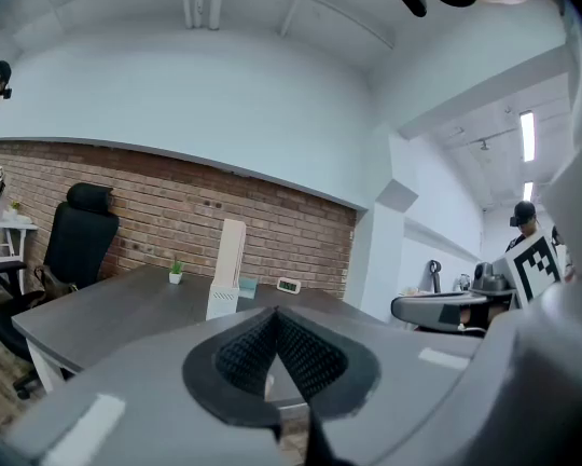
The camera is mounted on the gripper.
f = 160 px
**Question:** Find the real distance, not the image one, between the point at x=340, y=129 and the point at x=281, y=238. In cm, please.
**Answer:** Best guess: 100.2 cm.

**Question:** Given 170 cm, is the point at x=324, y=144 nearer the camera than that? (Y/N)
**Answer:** Y

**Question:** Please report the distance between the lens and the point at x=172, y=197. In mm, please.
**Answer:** The depth is 833 mm.

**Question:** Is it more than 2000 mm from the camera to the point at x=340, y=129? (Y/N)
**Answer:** N

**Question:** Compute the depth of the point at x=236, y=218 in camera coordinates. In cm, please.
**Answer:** Maybe 98.2 cm.

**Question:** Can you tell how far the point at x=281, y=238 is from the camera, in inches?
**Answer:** The point at x=281, y=238 sits about 43.0 in away.

